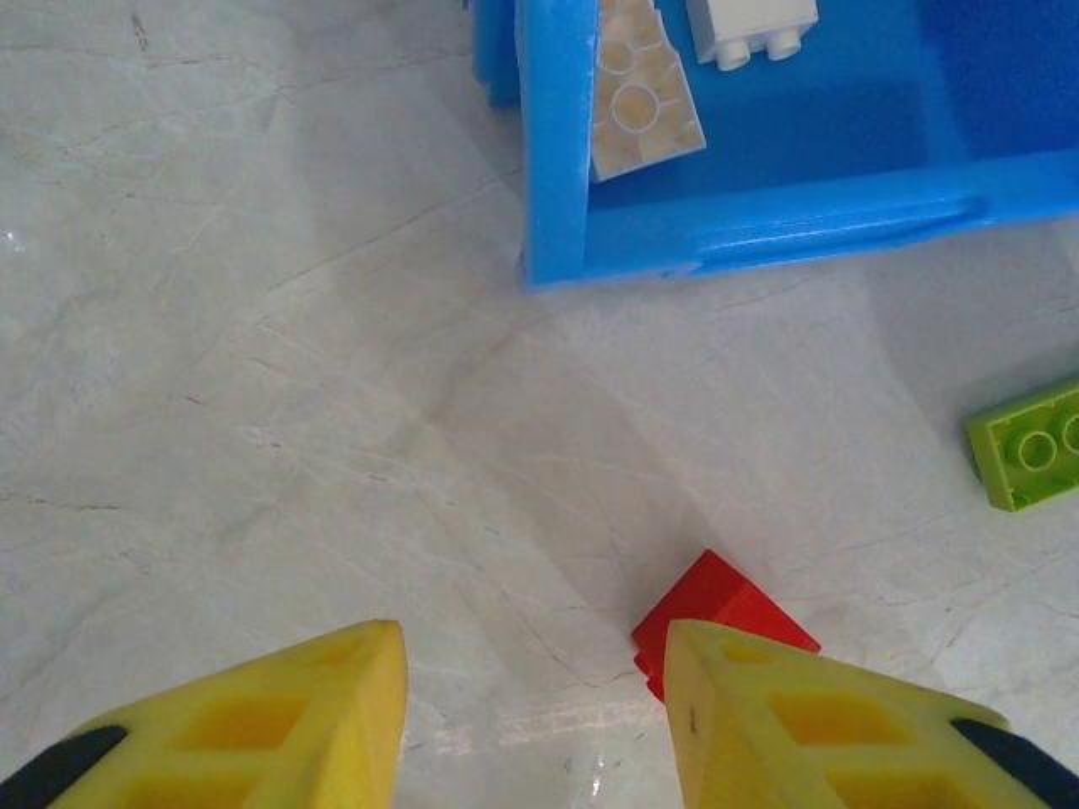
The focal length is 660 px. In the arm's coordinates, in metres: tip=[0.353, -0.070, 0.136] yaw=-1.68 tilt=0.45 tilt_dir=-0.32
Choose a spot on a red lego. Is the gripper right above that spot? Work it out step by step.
Red lego: pixel (713, 594)
Spot straight below the gripper: (494, 512)
Error right in the image: about 0.064 m
Error up in the image: about -0.021 m
Image right, in the arm's axes = (cos(yaw), sin(yaw)) = (cos(-1.68), sin(-1.68)) = (-0.109, -0.994)
Image up, in the arm's axes = (-sin(yaw), cos(yaw)) = (0.994, -0.109)
Move = error right * image right + error up * image up = 0.064 * (-0.109, -0.994) + (-0.021) * (0.994, -0.109) = (-0.028, -0.061) m
Target = tip + move = (0.353, -0.070) + (-0.028, -0.061) = (0.325, -0.131) m
Distance to move = sqrt((-0.028)^2 + (-0.061)^2) = 0.067 m
Lined up (within 0.02 m)? 0.067 >= 0.02, so no
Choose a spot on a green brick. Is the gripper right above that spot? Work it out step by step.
Green brick: pixel (1024, 442)
Spot straight below the gripper: (494, 512)
Error right in the image: about 0.169 m
Error up in the image: about 0.022 m
Image right, in the arm's axes = (cos(yaw), sin(yaw)) = (cos(-1.68), sin(-1.68)) = (-0.109, -0.994)
Image up, in the arm's axes = (-sin(yaw), cos(yaw)) = (0.994, -0.109)
Move = error right * image right + error up * image up = 0.169 * (-0.109, -0.994) + 0.022 * (0.994, -0.109) = (0.003, -0.170) m
Target = tip + move = (0.353, -0.070) + (0.003, -0.170) = (0.356, -0.240) m
Distance to move = sqrt(0.003^2 + (-0.170)^2) = 0.170 m
Lined up (within 0.02 m)? 0.170 >= 0.02, so no
